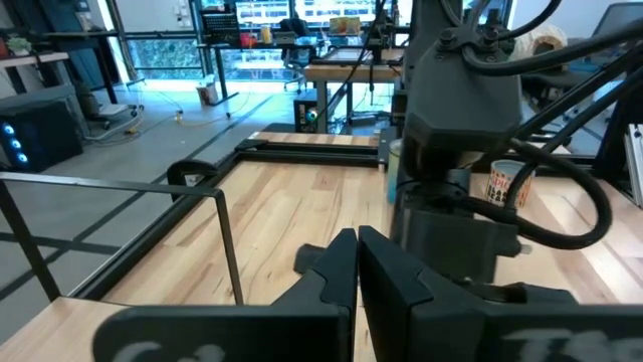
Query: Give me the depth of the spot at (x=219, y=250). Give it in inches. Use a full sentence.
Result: From the viewpoint of this photo, the spot at (x=219, y=250) is 18 inches away.
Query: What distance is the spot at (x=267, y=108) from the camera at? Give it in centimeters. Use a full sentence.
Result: From the lens, the spot at (x=267, y=108) is about 405 centimeters away.
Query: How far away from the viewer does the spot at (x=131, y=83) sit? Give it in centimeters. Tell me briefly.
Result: The depth of the spot at (x=131, y=83) is 445 centimeters.
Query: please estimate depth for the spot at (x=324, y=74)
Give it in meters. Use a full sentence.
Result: The camera sees the spot at (x=324, y=74) at a depth of 1.88 meters.
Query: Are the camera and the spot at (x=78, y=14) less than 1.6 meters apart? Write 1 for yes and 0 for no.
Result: 0
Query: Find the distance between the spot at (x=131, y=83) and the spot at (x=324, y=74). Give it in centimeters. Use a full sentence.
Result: A straight line from the spot at (x=131, y=83) to the spot at (x=324, y=74) would be 378 centimeters long.
